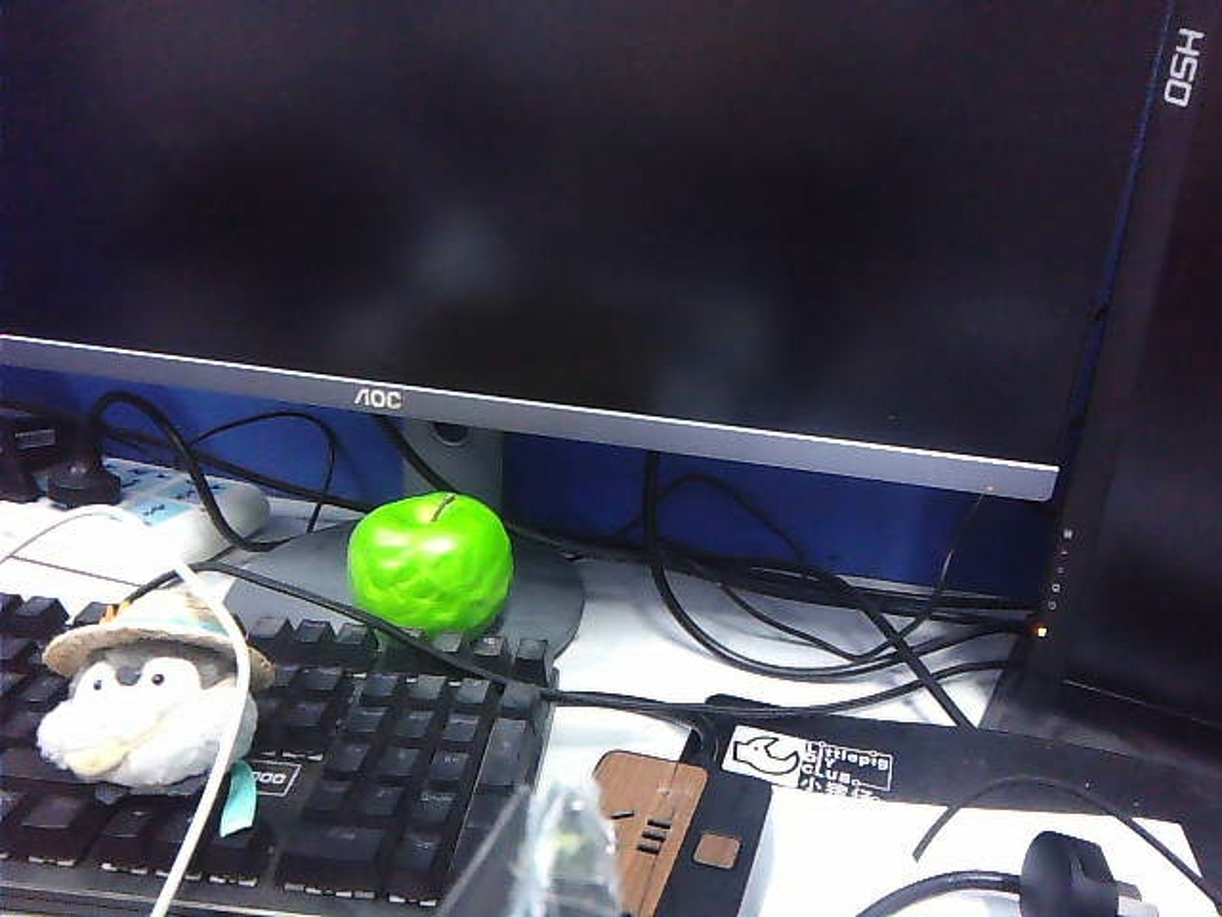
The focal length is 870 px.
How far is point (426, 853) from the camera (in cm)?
29.4
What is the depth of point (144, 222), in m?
0.420
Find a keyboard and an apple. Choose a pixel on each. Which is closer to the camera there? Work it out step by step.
Keyboard: pixel (382, 747), depth: about 33.7 cm
Apple: pixel (430, 562), depth: about 41.0 cm
Compare the depths: 33.7 < 41.0
Closer to the camera: keyboard
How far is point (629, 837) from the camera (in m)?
0.312
